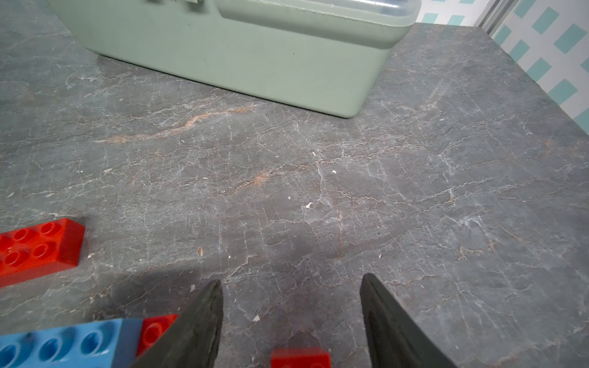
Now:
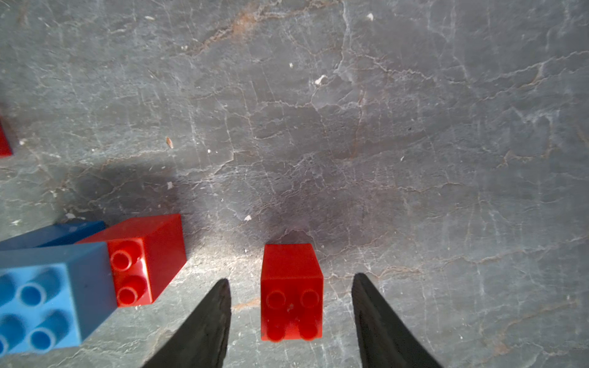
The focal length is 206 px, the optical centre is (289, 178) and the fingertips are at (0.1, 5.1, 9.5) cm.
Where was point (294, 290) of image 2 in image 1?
[303, 364]
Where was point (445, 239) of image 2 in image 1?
[449, 335]
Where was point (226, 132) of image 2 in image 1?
[244, 241]
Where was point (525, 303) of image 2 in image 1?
out of view
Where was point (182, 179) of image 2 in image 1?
[204, 282]
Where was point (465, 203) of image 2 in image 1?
[448, 294]
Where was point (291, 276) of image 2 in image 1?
[299, 354]
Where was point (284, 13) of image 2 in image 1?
[284, 172]
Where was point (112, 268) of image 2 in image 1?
[142, 343]
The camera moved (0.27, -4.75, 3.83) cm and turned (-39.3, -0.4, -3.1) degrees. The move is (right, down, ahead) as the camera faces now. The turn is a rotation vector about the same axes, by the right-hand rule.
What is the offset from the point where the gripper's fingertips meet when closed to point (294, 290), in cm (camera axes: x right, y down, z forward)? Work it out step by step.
Same point in image 1: (303, 364)
Lens distortion: small
With the camera's turn undone = (303, 364) rotated by (39.3, 0.4, 3.1) degrees = (297, 188)
Parallax in y = 188 - 290 = -102 px
Pixels from centre = 188 - 178 = 10 px
Depth = (focal length × move down - pixels from centre × move ahead) / parallax = (206 × (-4.75) - 10 × 3.83) / (-102) = (-978.5 - 38.3) / (-102) = -1016.8 / (-102) = 10.0 cm
Right of the camera ≈ 0.2 cm
Down from the camera ≈ 5.1 cm
Offset = (right, down, depth) - fingertips = (0.2, 5.1, 10.0) - (0.1, 5.1, 9.5) = (0.1, 0.0, 0.5) cm
If I closed now, would that point be between the fingertips? yes
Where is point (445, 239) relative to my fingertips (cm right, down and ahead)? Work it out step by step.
Same point in image 1: (449, 335)
Lens distortion: small
With the camera's turn undone = (449, 335) rotated by (39.3, 0.4, 3.1) degrees = (413, 177)
Parallax in y = 177 - 239 = -62 px
Pixels from centre = 177 - 178 = -1 px
Depth = (focal length × move down - pixels from centre × move ahead) / parallax = (206 × (-4.75) - (-1) × 3.83) / (-62) = (-978.5 - (-3.83)) / (-62) = -974.67 / (-62) = 15.7 cm
Right of the camera ≈ 11.9 cm
Down from the camera ≈ 4.3 cm
Offset = (right, down, depth) - fingertips = (11.9, 4.3, 15.7) - (0.1, 5.1, 9.5) = (11.8, -0.8, 6.2) cm
If I closed now, would that point be between the fingertips? no
